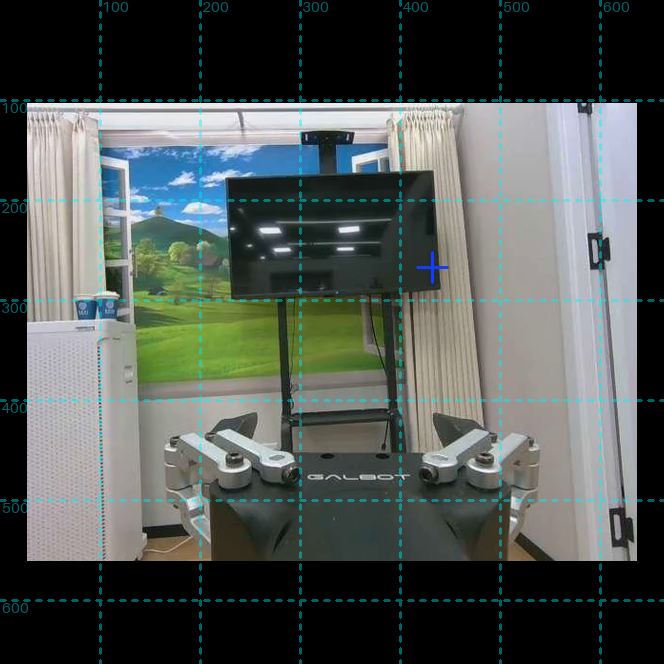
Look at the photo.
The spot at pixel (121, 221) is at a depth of 1.89 m.
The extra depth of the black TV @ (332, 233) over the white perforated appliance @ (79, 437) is 0.33 m.
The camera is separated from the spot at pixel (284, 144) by 1.96 m.
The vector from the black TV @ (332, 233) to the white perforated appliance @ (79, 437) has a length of 1.31 m.
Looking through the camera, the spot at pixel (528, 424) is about 1.53 m away.
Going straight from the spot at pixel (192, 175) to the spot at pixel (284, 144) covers 0.50 m.
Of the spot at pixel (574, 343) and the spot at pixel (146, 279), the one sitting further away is the spot at pixel (146, 279).
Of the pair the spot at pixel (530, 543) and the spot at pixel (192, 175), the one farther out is the spot at pixel (192, 175).
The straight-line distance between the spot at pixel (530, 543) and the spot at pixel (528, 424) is 0.51 m.
